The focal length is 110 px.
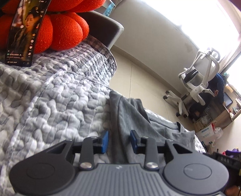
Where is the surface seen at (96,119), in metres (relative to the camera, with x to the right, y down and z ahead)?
(-0.034, 0.021, 0.169)

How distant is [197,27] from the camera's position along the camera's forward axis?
4.226 ft

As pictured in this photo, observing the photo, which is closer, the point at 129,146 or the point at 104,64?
the point at 129,146

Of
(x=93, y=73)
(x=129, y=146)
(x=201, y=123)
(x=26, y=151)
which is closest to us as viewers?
(x=26, y=151)

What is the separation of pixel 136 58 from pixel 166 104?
97.7 centimetres

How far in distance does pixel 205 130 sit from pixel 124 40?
201.4 cm

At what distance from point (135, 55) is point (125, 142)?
1961 mm

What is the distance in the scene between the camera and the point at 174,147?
0.273 feet

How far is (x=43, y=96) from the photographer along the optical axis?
0.445 feet

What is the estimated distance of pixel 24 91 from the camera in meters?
0.13

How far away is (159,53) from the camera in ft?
5.80

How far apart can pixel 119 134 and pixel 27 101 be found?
14.8cm

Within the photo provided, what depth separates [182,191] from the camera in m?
0.04

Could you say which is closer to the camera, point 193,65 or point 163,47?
point 193,65

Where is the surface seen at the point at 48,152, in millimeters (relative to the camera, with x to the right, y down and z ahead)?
(-53, 35, 68)

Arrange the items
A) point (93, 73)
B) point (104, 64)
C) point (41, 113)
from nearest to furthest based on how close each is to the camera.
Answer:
point (41, 113)
point (93, 73)
point (104, 64)

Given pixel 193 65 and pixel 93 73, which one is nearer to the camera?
pixel 93 73

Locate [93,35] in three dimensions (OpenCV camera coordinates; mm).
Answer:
(-108, -303, 405)

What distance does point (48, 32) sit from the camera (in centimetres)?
17.7

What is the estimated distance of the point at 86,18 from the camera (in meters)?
0.35

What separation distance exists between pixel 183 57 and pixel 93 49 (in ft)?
6.53

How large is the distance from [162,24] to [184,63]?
2.757ft

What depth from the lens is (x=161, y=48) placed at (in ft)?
5.55
